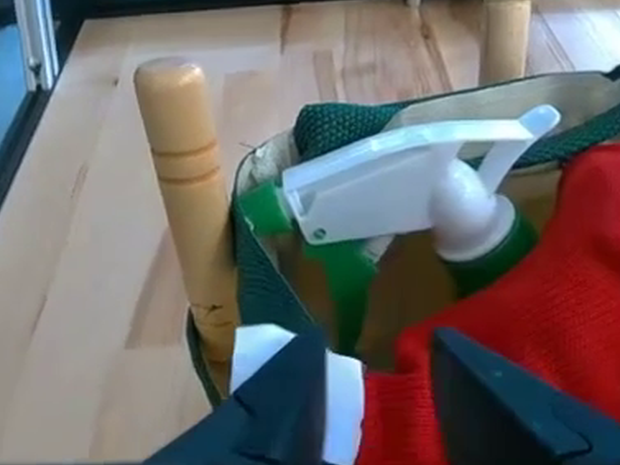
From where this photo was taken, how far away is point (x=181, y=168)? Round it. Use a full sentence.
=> From the viewpoint of this photo, point (x=181, y=168) is 5 inches away.
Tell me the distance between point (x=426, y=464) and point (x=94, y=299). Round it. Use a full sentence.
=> The direct distance between point (x=426, y=464) and point (x=94, y=299) works out to 10 inches.
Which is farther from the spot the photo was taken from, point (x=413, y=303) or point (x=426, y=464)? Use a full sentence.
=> Seen from the camera, of point (x=413, y=303) and point (x=426, y=464) the further one is point (x=413, y=303).
